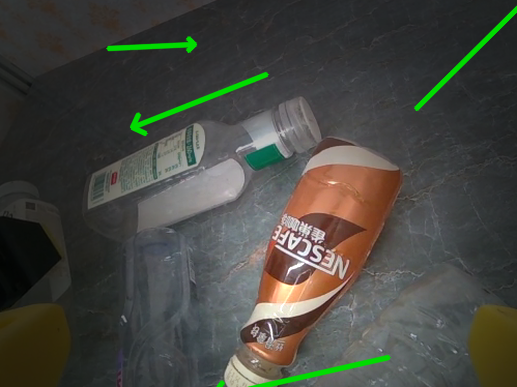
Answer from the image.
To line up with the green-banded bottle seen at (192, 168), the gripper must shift left.
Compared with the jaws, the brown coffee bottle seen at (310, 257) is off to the right.
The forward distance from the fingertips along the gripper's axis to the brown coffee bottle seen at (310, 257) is 11cm.
